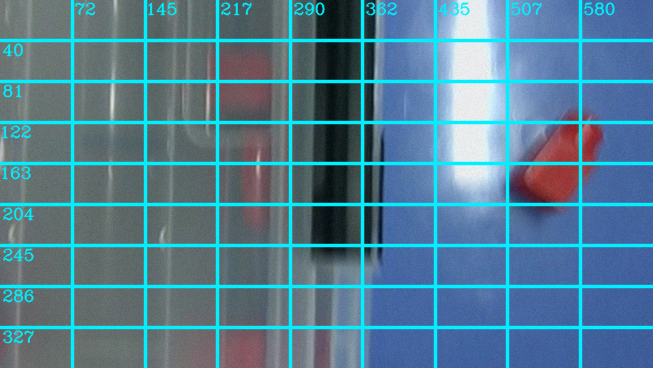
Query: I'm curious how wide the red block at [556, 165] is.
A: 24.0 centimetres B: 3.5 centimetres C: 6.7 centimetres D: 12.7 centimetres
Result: B
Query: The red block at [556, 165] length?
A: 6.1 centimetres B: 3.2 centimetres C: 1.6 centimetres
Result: A
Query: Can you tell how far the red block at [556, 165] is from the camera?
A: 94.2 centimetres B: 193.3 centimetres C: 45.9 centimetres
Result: C
